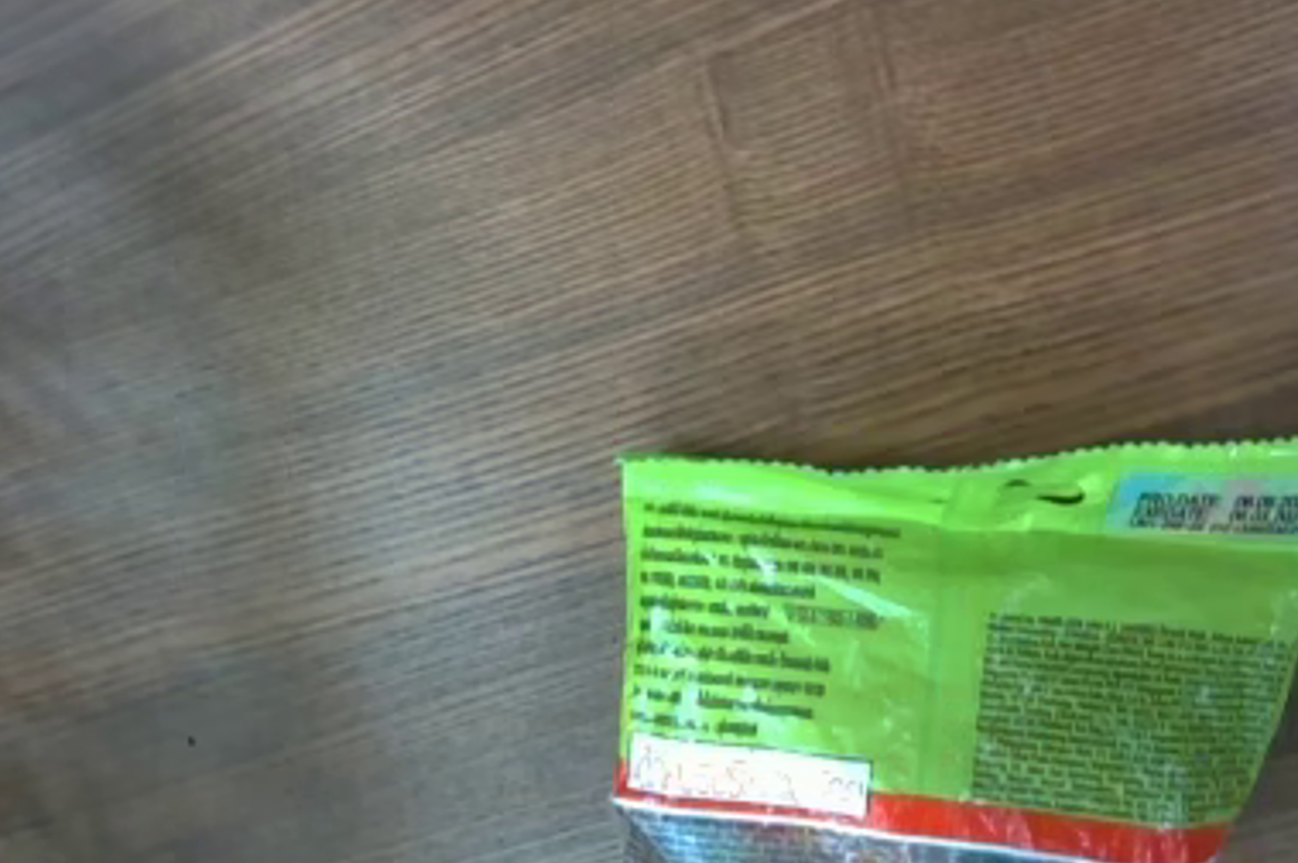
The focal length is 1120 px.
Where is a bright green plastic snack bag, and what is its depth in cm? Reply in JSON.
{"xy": [960, 655], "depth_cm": 22.0}
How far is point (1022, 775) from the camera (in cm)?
21.9
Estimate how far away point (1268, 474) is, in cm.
20.6
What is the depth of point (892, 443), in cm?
24.5
